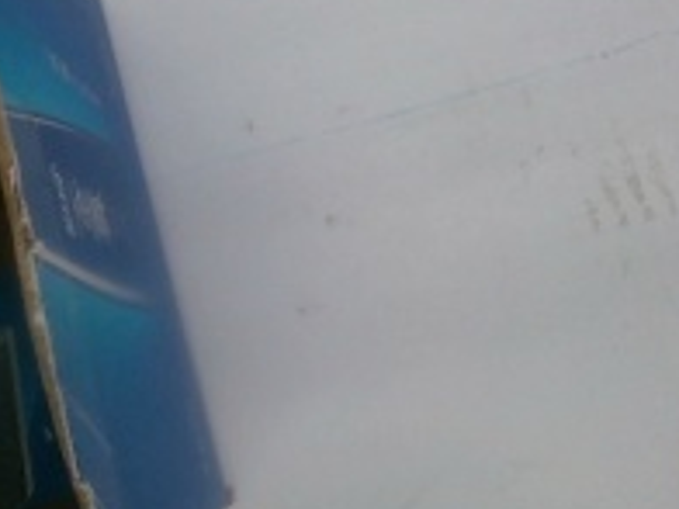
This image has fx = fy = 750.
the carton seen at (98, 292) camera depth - 22.1 cm.
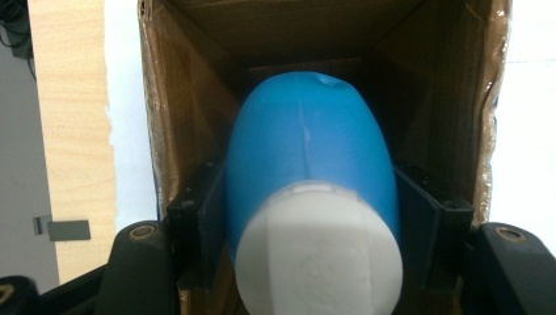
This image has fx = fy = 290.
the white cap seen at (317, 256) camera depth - 6.1 cm.
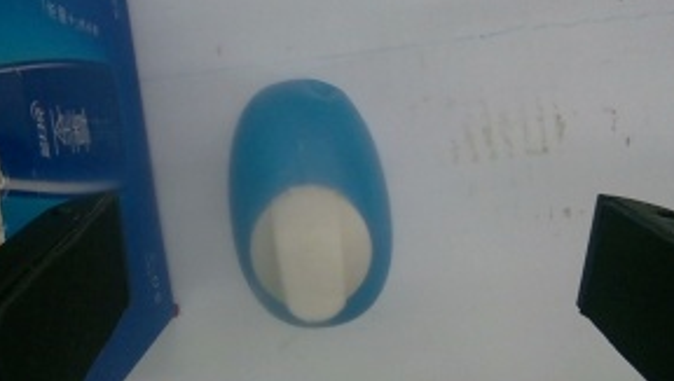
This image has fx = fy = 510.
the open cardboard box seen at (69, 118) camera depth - 20.5 cm.
